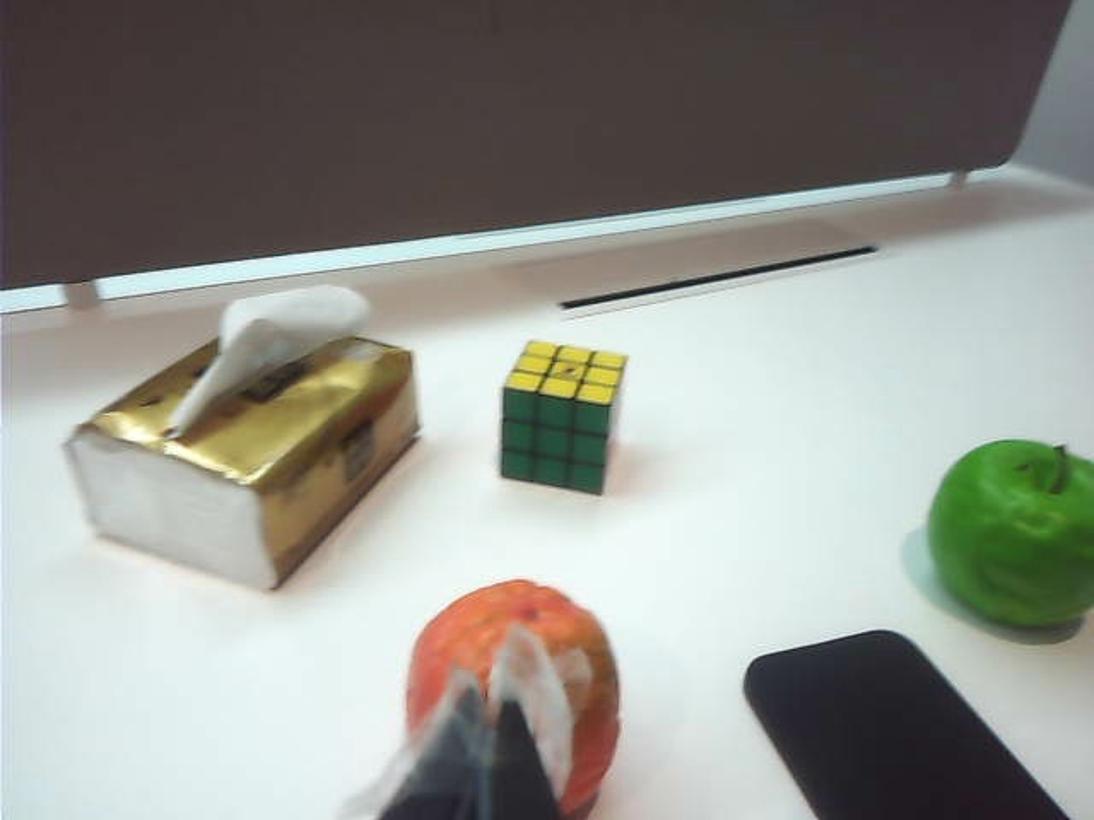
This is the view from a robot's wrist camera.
Would pushing the gold tissue pack to the left, as seen from the camera, move it toward the cube @ [559, 393]?
no

To push the gold tissue pack toward the cube @ [559, 393], which side of the gold tissue pack does my hand go on, right or left, from the camera's view?
left

